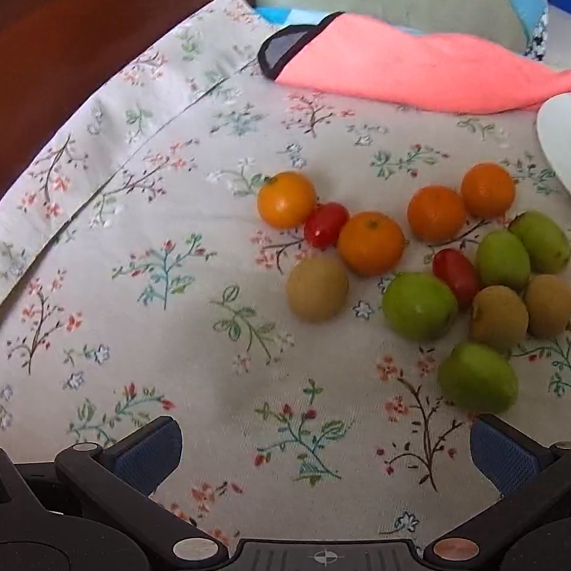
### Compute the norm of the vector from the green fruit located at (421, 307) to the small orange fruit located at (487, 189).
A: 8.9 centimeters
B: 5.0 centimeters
A

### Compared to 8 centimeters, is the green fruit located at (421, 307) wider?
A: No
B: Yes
A

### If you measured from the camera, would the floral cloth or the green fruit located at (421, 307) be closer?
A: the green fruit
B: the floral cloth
A

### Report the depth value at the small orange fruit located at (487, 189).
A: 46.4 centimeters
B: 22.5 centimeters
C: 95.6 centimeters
B

